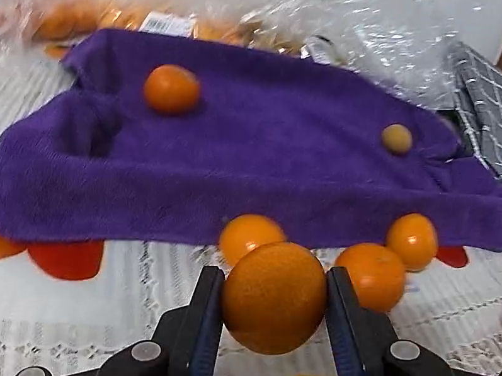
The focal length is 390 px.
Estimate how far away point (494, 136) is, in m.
0.414
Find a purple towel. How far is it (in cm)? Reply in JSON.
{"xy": [281, 138], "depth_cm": 30.3}
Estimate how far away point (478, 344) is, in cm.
19.3
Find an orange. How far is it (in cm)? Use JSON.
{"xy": [274, 291], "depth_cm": 10.4}
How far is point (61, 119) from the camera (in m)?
0.185
